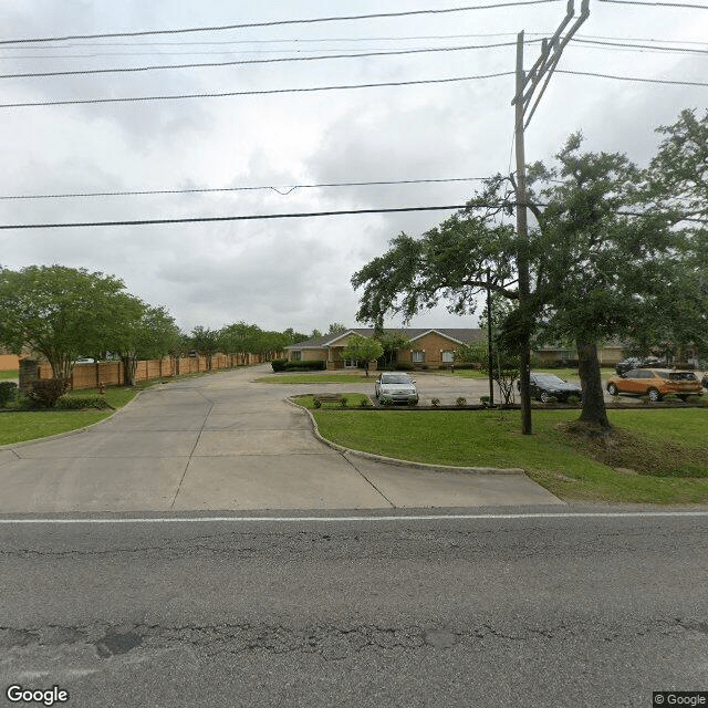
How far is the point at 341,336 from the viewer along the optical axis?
51688mm

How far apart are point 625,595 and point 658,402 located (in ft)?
67.1

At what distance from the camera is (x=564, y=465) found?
9.30 m

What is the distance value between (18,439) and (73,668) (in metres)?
10.7

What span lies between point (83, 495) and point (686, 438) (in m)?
14.8

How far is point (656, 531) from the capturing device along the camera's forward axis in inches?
218

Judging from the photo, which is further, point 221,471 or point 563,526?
point 221,471

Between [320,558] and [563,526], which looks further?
[563,526]

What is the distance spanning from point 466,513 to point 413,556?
1.80 m

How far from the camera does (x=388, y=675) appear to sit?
2887mm

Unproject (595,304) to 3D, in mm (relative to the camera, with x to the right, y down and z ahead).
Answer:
(5088, -1036, 9320)

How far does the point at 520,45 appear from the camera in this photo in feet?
37.4

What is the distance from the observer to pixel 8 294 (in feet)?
61.5

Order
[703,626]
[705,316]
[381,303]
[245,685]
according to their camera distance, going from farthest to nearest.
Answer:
1. [381,303]
2. [705,316]
3. [703,626]
4. [245,685]

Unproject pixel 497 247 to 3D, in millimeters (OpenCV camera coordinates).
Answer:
(3663, -2729, 11320)

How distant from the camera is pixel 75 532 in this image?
5449 millimetres

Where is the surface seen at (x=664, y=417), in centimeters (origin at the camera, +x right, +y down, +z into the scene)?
(1113, 228, 1588)

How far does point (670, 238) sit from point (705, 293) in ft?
8.29

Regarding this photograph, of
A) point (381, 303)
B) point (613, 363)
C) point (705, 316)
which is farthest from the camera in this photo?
point (613, 363)

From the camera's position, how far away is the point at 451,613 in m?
3.60

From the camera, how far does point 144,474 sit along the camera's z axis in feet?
27.4

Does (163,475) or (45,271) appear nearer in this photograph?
(163,475)

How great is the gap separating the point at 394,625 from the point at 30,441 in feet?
36.9
